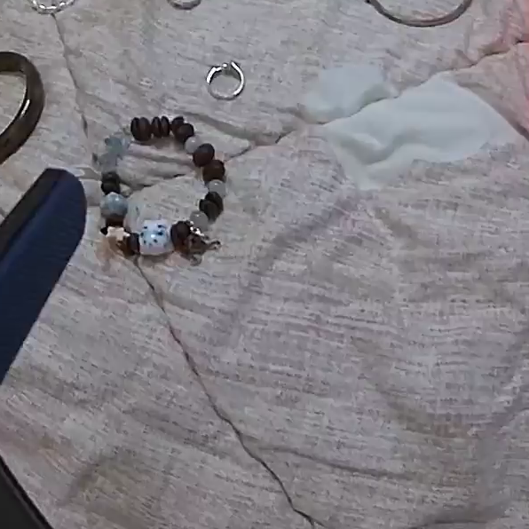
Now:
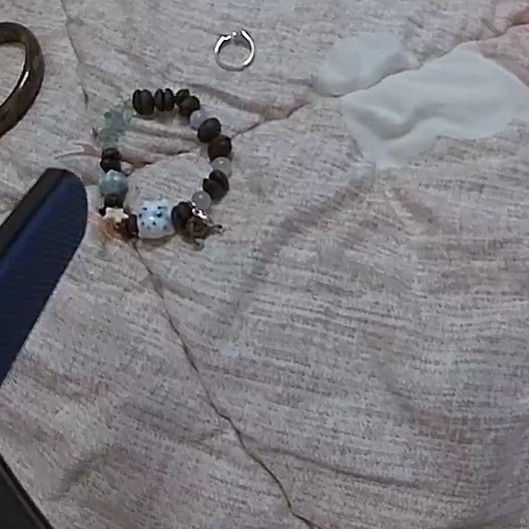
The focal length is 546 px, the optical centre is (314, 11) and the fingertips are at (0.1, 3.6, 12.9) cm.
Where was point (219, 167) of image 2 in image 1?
[214, 188]
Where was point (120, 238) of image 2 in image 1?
[122, 255]
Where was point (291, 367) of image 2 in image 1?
[287, 371]
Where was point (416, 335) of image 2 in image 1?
[400, 340]
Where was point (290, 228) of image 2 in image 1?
[282, 244]
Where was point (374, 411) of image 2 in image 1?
[365, 410]
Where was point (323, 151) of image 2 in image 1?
[310, 174]
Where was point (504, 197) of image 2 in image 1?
[478, 214]
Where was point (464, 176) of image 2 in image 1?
[441, 195]
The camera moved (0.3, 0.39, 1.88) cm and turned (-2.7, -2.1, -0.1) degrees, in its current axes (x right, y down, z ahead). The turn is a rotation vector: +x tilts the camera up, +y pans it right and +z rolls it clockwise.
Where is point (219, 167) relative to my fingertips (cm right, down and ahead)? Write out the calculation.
Same point in image 1: (214, 188)
Lens distortion: too large to triangulate
Estimated depth ≈ 20.9 cm
Right of the camera ≈ -3.8 cm
Down from the camera ≈ 6.2 cm
Offset = (right, down, depth) − fingertips = (-3.8, 6.2, 20.9) − (0.1, 3.6, 12.9) = (-3.9, 2.6, 8.0) cm
If I closed now, would that point be between the fingertips? no
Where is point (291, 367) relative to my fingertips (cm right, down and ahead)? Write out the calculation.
Same point in image 1: (287, 371)
Lens distortion: too large to triangulate
Estimated depth ≈ 15.3 cm
Right of the camera ≈ -0.7 cm
Down from the camera ≈ 11.8 cm
Offset = (right, down, depth) − fingertips = (-0.7, 11.8, 15.3) − (0.1, 3.6, 12.9) = (-0.8, 8.2, 2.4) cm
If I closed now, would that point be between the fingertips? no
